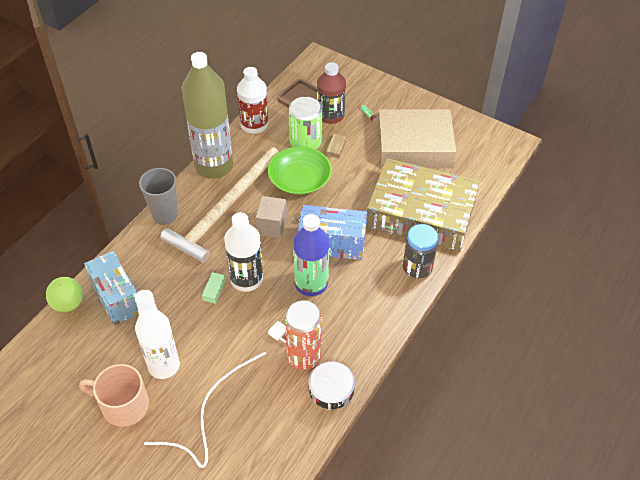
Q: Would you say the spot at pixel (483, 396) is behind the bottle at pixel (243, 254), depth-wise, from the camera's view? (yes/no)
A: Yes
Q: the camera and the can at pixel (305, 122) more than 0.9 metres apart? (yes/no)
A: Yes
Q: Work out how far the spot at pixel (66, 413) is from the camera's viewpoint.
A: Roughly 1.51 metres
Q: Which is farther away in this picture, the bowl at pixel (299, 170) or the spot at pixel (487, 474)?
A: The spot at pixel (487, 474)
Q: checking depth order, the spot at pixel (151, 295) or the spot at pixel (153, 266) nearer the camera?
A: The spot at pixel (151, 295)
